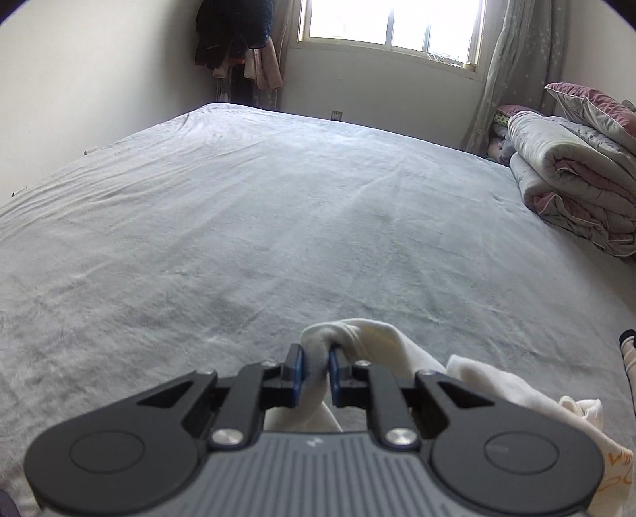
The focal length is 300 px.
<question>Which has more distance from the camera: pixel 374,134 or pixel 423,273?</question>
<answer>pixel 374,134</answer>
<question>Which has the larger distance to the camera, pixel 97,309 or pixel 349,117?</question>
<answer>pixel 349,117</answer>
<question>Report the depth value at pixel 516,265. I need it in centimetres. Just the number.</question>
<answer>45.1</answer>
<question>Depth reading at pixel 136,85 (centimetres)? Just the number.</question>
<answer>128.7</answer>
